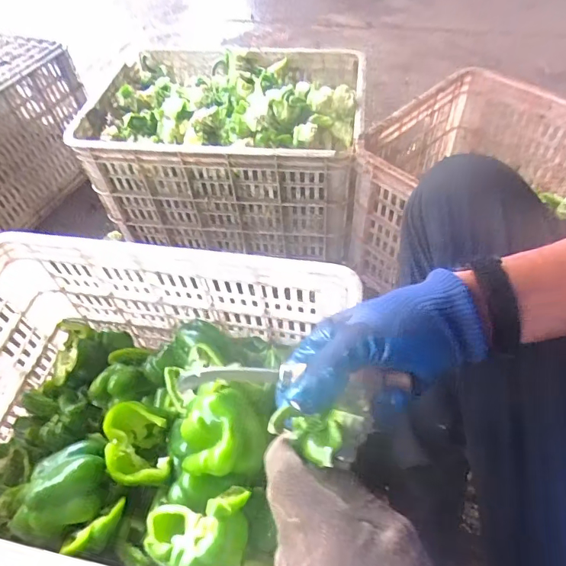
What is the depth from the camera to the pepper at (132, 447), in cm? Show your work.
Opposite edges: (137, 401), (137, 486)
True size across the line of sight ≈ 10.2 cm
Apparent size = 486 − 401 = 85 px
Focal length ≈ 440 px
Depth = focal length × true size / apparent size = 440 × 10.2 / 85 = 52.8 cm
